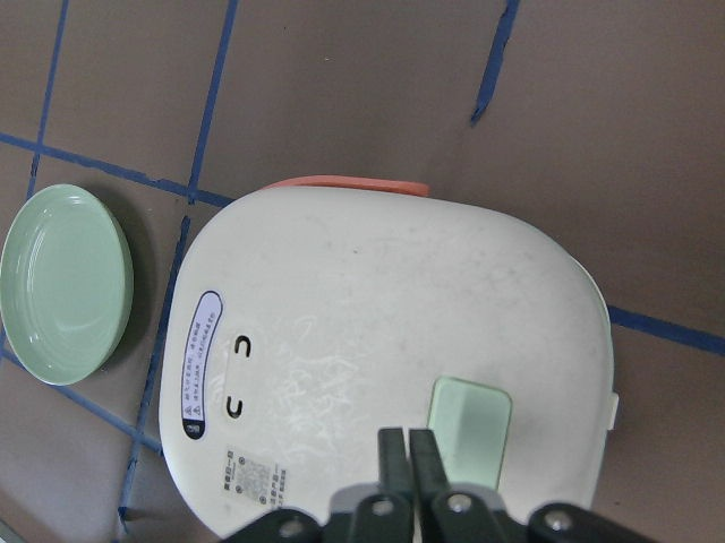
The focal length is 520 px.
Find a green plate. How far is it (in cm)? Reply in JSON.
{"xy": [66, 272], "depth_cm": 54.0}
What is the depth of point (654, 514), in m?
0.30
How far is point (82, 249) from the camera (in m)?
0.53
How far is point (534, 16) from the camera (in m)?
0.34
